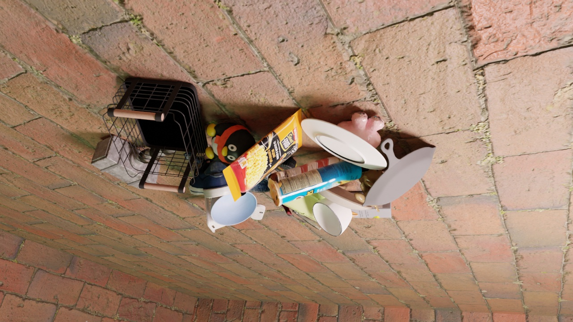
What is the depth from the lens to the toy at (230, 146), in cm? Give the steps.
Edges: (206, 139), (254, 139)
Real size across the view ≈ 11.1 cm
Apparent size = 254 − 206 = 48 px
Focal length ≈ 410 px
Depth = focal length × real size ÷ apparent size = 410 × 11.1 ÷ 48 = 94.8 cm
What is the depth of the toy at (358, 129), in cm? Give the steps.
Edges: (339, 122), (378, 145)
Real size across the view ≈ 9.8 cm
Apparent size = √((378 − 339)² + (145 − 122)²) = 45 px
Depth = focal length × real size ÷ apparent size = 410 × 9.8 ÷ 45 = 89.3 cm
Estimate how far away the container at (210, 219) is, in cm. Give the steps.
Edges: (210, 197), (214, 232)
Real size across the view ≈ 11.7 cm
Apparent size = √((214 − 210)² + (232 − 197)²) = 35 px
Depth = focal length × real size ÷ apparent size = 410 × 11.7 ÷ 35 = 137.1 cm
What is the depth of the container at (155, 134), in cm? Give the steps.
Edges: (154, 78), (155, 190)
Real size across the view ≈ 24.6 cm
Apparent size = √((155 − 154)² + (190 − 78)²) = 112 px
Depth = focal length × real size ÷ apparent size = 410 × 24.6 ÷ 112 = 90.1 cm
